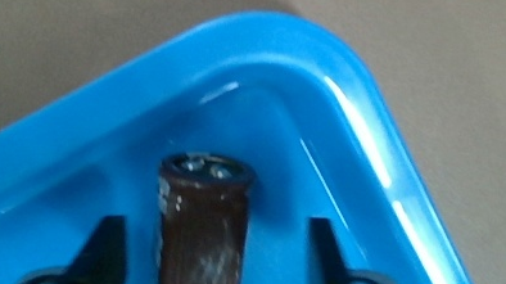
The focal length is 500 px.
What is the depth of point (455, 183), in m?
0.173
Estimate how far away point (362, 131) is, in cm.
13.4
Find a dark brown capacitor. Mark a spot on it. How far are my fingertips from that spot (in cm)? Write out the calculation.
Where the fingertips would meet: at (215, 258), depth ≈ 16.4 cm
Dark brown capacitor: at (198, 264), depth ≈ 13.8 cm
Forward = object depth − fingertip depth = 13.8 − 16.4 = -2.6 cm
Right of the fingertips ≈ -0.3 cm
Down from the fingertips ≈ -0.8 cm
Straight-line distance = √(forward² + right² + down²) = √((-2.6)² + (-0.3)² + (-0.8)²) = 2.7 cm
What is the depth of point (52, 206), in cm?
15.6
